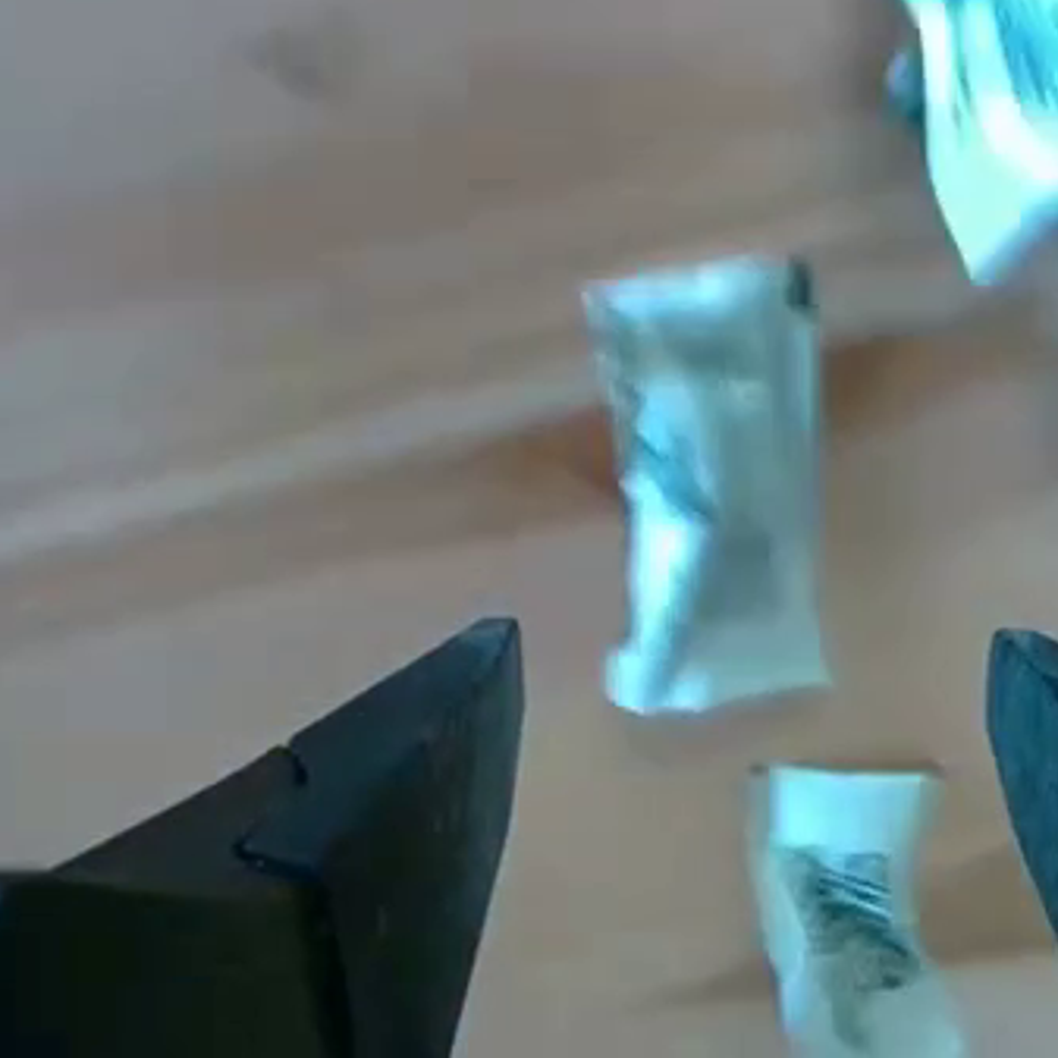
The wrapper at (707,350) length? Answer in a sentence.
Based on the photo, the length of the wrapper at (707,350) is estimated at 6.3 centimeters.
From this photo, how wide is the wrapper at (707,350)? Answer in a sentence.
Width-wise, the wrapper at (707,350) comes in at 2.7 centimeters.
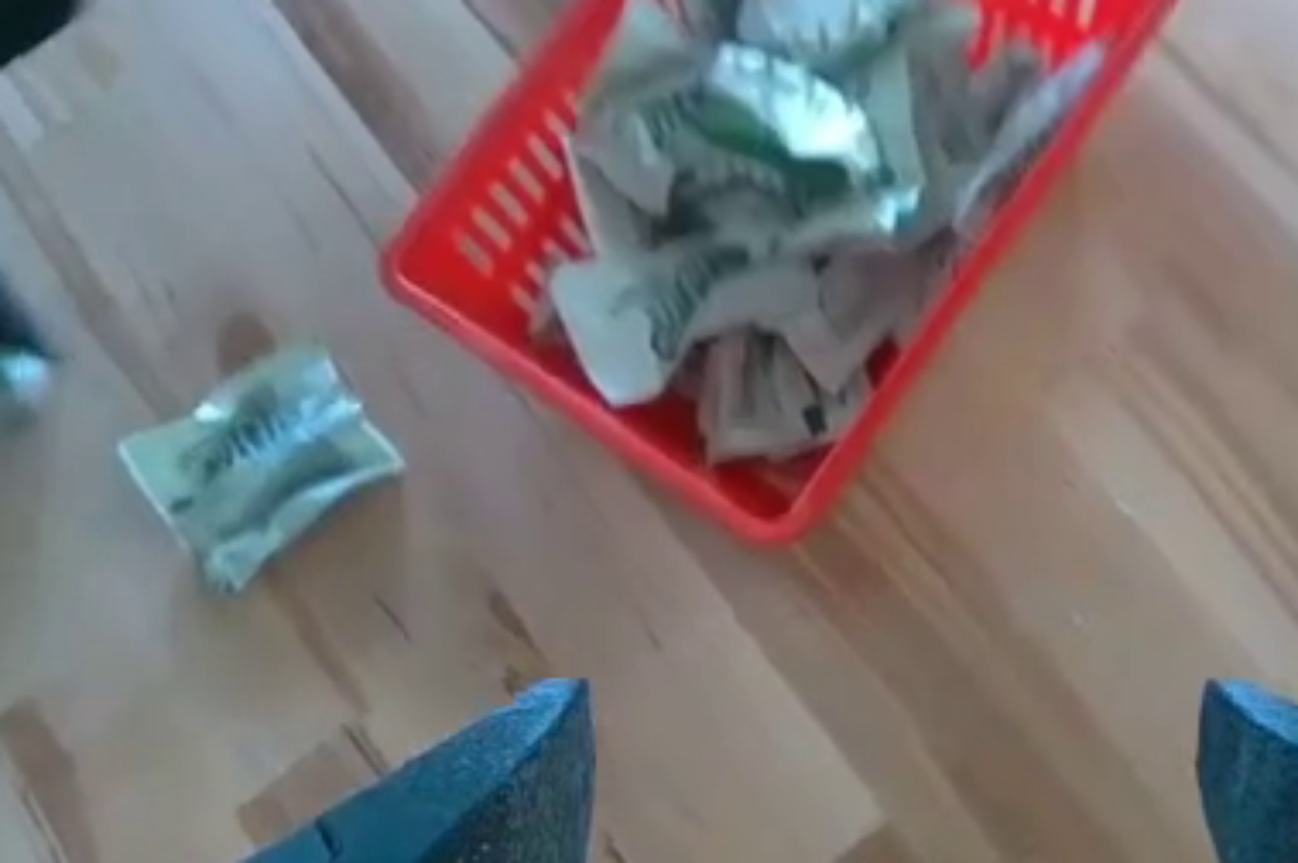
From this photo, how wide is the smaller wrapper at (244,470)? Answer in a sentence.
Width-wise, the smaller wrapper at (244,470) comes in at 6.0 centimeters.
